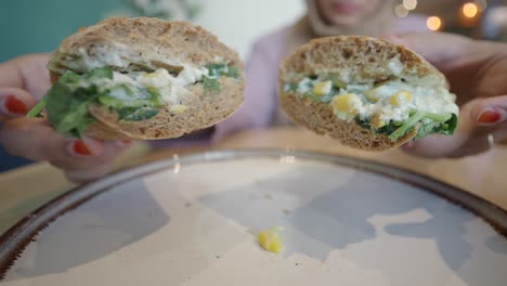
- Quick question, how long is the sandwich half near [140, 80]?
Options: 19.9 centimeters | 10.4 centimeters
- 10.4 centimeters
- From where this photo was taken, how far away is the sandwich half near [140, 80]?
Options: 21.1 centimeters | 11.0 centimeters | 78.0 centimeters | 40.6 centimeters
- 21.1 centimeters
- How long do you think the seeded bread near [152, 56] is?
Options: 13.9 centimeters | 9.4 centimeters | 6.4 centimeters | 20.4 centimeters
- 9.4 centimeters
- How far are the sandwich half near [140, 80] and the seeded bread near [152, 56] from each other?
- 1.4 centimeters
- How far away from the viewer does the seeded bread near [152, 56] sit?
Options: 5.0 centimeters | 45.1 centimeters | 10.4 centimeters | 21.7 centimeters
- 21.7 centimeters
